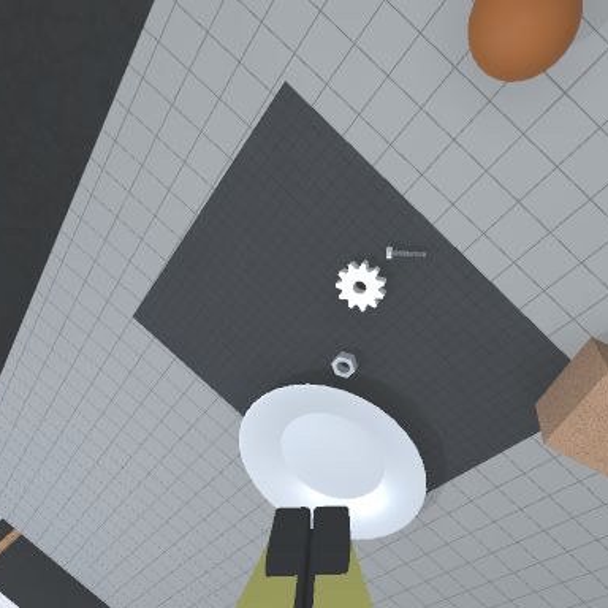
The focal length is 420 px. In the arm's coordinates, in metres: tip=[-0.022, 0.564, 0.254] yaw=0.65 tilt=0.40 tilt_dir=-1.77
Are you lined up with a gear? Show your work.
Gear: at (355, 292)
Going straight down, the gripper lands at: (425, 242)
Gap right in the image ≈ -0.053 m
Gap up in the image ≈ -0.042 m
Image right, in the arm's axes = (cos(yaw), sin(yaw)) = (cos(0.65), sin(0.65)) = (0.796, 0.605)
Image up, in the arm's axes = (-sin(yaw), cos(yaw)) = (-0.605, 0.796)
Move = gap right × image right + gap up × image up = -0.053 × (0.796, 0.605) + (-0.042) × (-0.605, 0.796) = (-0.017, -0.065) m
Goal = tip + move = (-0.022, 0.564) + (-0.017, -0.065) = (-0.039, 0.499) m
Distance to move = √((-0.017)² + (-0.065)²) = 0.067 m
Lined up (within 0.02 m)? 0.067 ≥ 0.02, so no
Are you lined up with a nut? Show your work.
Nut: at (341, 368)
Going straight down, the gripper lands at: (425, 242)
Gap right in the image ≈ -0.069 m
Gap up in the image ≈ -0.119 m
Image right, in the arm's axes = (cos(yaw), sin(yaw)) = (cos(0.65), sin(0.65)) = (0.796, 0.605)
Image up, in the arm's axes = (-sin(yaw), cos(yaw)) = (-0.605, 0.796)
Move = gap right × image right + gap up × image up = -0.069 × (0.796, 0.605) + (-0.119) × (-0.605, 0.796) = (0.017, -0.136) m
Goal = tip + move = (-0.022, 0.564) + (0.017, -0.136) = (-0.005, 0.428) m
Distance to move = √(0.017² + (-0.136)²) = 0.137 m
Lined up (within 0.02 m)? 0.137 ≥ 0.02, so no
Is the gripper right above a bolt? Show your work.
Bolt: at (402, 254)
Going straight down, the gripper lands at: (425, 242)
Gap right in the image ≈ -0.017 m
Gap up in the image ≈ -0.009 m
Image right, in the arm's axes = (cos(yaw), sin(yaw)) = (cos(0.65), sin(0.65)) = (0.796, 0.605)
Image up, in the arm's axes = (-sin(yaw), cos(yaw)) = (-0.605, 0.796)
Move = gap right × image right + gap up × image up = -0.017 × (0.796, 0.605) + (-0.009) × (-0.605, 0.796) = (-0.008, -0.017) m
Goal = tip + move = (-0.022, 0.564) + (-0.008, -0.017) = (-0.030, 0.547) m
Distance to move = √((-0.008)² + (-0.017)²) = 0.019 m
Lined up (within 0.02 m)? 0.019 < 0.02, so yes
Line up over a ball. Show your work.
Ball: at (521, 35)
Going straight down, the gripper lands at: (425, 242)
Gap right in the image ≈ 0.046 m
Gap up in the image ≈ 0.122 m
Image right, in the arm's axes = (cos(yaw), sin(yaw)) = (cos(0.65), sin(0.65)) = (0.796, 0.605)
Image up, in the arm's axes = (-sin(yaw), cos(yaw)) = (-0.605, 0.796)
Move = gap right × image right + gap up × image up = 0.046 × (0.796, 0.605) + 0.122 × (-0.605, 0.796) = (-0.037, 0.125) m
Goal = tip + move = (-0.022, 0.564) + (-0.037, 0.125) = (-0.059, 0.689) m
Distance to move = √((-0.037)² + 0.125²) = 0.130 m
Lined up before moving (within 0.02 m)? 0.130 ≥ 0.02, so no
